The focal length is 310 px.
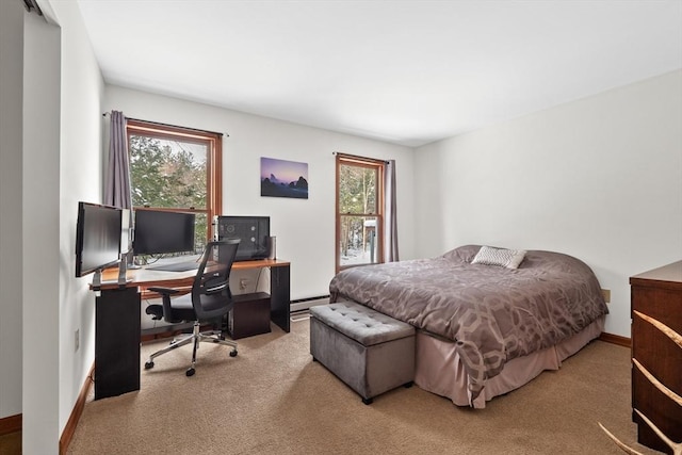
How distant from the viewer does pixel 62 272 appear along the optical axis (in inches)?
65.8

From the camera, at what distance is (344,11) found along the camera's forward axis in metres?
2.04

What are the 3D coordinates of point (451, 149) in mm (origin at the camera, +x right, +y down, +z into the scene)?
(1697, -1197, 4742)

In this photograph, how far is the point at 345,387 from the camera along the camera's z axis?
225cm

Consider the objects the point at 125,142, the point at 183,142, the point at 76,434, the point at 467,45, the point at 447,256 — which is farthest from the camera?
the point at 447,256

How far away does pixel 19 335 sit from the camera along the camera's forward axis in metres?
1.84

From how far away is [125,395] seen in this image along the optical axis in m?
2.15

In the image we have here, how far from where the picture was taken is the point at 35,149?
1546mm

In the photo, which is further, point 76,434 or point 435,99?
point 435,99

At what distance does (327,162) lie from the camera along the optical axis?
14.6 ft

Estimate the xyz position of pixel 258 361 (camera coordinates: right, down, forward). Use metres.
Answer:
(-0.71, 1.16, 2.66)

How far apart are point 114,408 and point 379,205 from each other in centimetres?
408

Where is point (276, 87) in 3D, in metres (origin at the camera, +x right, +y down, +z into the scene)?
(-0.66, -1.42, 3.13)

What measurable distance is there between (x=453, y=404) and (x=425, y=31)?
8.56 ft

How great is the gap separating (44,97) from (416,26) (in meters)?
2.27

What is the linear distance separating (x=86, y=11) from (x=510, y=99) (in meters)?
3.80

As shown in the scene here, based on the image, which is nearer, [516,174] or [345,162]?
[516,174]

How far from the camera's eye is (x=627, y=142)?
305 centimetres

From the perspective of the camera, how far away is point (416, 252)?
17.6ft

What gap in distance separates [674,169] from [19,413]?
17.3 ft

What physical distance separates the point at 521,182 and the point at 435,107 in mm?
1469

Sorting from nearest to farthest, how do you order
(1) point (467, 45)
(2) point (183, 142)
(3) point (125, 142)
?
(1) point (467, 45), (3) point (125, 142), (2) point (183, 142)

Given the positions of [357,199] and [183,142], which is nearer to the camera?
[183,142]
